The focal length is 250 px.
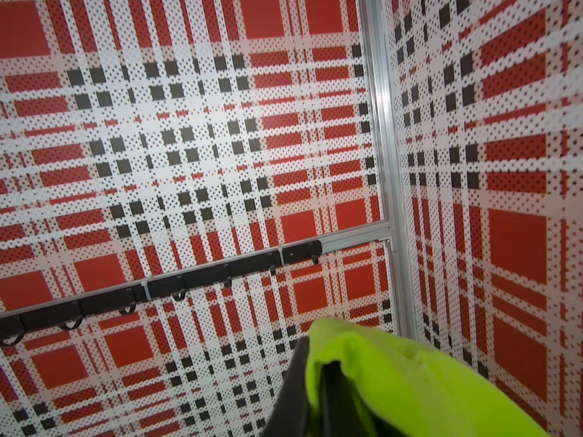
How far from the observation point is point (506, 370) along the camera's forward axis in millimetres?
306

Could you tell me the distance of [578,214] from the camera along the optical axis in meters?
0.19

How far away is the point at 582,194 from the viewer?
0.19m

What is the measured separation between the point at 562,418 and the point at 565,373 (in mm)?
57

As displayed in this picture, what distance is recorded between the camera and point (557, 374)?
0.779ft

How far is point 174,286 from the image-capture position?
45.8 centimetres

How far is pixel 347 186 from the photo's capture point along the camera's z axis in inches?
19.68

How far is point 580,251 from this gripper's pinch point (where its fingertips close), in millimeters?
275

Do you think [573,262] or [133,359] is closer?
[573,262]

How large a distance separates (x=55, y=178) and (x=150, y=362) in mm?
355

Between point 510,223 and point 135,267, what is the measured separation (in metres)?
0.58

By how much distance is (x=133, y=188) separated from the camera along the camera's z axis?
0.46m

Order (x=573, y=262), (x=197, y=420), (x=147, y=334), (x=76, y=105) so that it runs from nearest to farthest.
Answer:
(x=573, y=262)
(x=76, y=105)
(x=147, y=334)
(x=197, y=420)

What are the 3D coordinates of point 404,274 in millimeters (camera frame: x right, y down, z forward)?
(247, 113, 510)

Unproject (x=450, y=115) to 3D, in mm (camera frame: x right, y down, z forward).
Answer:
(224, -135, 318)

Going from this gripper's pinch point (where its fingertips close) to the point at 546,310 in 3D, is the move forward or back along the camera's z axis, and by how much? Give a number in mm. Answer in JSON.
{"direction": "forward", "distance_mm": 143}

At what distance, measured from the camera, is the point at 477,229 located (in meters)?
0.31

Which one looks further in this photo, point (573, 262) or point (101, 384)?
point (101, 384)

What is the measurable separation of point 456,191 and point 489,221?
0.06 metres

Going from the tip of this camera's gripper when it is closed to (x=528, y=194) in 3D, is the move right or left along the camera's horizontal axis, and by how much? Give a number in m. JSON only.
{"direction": "right", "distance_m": 0.242}

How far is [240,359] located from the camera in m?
0.55

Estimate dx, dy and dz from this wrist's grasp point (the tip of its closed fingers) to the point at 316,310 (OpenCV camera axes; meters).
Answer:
(0.050, 0.142, 0.450)

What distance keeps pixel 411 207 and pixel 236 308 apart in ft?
1.32

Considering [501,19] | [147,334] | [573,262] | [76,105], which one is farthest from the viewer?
[147,334]

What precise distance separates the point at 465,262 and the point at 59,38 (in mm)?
694

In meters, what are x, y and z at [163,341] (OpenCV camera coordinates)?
(-0.251, 0.229, 0.523)

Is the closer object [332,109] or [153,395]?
[332,109]
